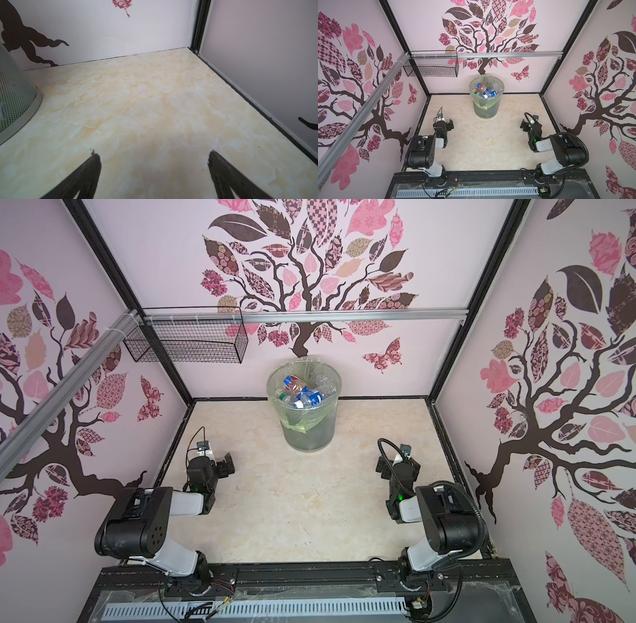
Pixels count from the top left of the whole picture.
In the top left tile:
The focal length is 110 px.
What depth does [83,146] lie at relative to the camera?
18.4 centimetres

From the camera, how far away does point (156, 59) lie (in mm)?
385

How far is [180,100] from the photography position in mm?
248

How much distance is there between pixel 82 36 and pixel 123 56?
0.148m

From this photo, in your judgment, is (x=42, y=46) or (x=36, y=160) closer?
(x=36, y=160)

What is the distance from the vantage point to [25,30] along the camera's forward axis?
0.344m

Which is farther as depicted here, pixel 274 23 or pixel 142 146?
pixel 274 23

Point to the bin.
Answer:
(13, 96)

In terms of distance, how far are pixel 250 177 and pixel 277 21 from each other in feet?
0.943

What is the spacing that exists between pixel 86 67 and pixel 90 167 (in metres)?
0.357

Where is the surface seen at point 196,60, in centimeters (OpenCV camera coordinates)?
(14.2, -10.6, 37.0)

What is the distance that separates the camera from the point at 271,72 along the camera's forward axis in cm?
25.4

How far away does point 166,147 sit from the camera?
7.02 inches

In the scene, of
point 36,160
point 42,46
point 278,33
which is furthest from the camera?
point 42,46

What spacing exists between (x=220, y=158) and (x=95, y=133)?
0.643ft

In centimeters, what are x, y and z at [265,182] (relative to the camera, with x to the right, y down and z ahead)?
(14.3, 10.6, 14.4)

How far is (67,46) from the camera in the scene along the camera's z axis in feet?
1.286

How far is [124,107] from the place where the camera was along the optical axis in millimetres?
240
